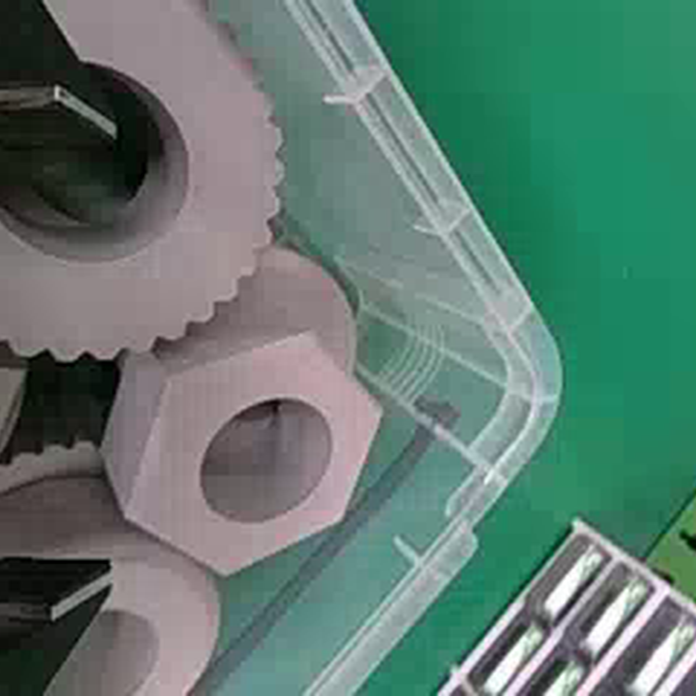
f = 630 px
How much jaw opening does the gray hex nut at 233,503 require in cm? 9.3
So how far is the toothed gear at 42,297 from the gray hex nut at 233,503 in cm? 10.7
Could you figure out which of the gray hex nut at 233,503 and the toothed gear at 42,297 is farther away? gray hex nut
